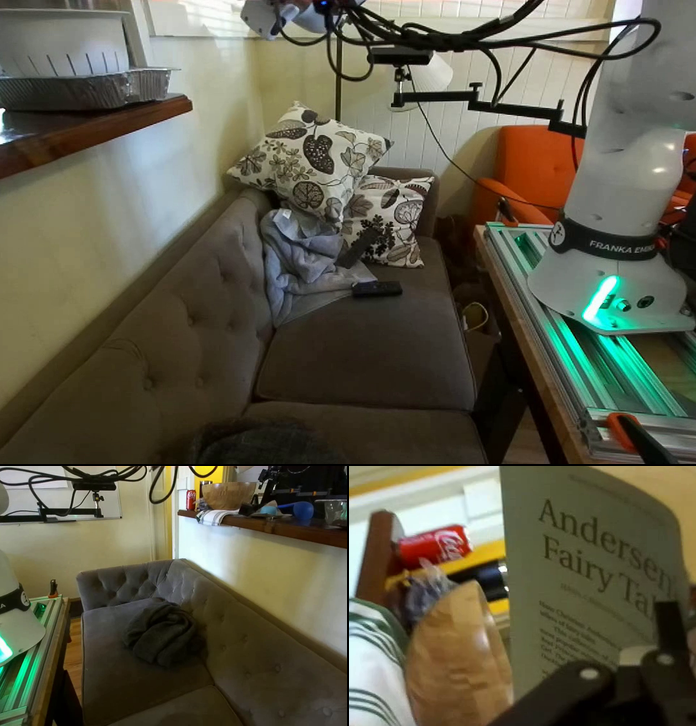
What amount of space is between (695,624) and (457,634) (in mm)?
509

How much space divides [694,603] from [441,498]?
1097mm

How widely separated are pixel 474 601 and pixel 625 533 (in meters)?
0.491

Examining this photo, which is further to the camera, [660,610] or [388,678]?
[388,678]

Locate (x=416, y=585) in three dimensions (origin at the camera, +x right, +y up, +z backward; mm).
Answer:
(-146, 16, -776)

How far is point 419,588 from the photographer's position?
0.772 meters

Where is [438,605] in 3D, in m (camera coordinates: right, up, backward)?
(-0.099, -0.011, -0.666)

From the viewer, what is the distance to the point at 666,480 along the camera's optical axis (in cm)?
16.1

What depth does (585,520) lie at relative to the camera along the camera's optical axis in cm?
18.6

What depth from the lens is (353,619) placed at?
662mm

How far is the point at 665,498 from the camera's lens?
0.154 m

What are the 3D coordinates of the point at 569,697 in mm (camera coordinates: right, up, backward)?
(10, -22, -112)

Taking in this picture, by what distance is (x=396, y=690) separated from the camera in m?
0.621

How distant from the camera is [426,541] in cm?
89.1

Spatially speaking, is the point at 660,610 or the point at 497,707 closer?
the point at 660,610

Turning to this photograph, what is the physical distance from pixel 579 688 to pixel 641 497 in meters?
0.074

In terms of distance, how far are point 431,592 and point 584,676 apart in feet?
2.172

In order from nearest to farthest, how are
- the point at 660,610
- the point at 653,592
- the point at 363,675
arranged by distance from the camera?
the point at 660,610, the point at 653,592, the point at 363,675

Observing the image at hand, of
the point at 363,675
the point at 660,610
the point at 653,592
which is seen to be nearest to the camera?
the point at 660,610

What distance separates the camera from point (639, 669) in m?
0.125

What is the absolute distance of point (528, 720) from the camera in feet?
0.348

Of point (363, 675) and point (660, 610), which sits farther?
point (363, 675)

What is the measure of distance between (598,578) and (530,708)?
93 millimetres
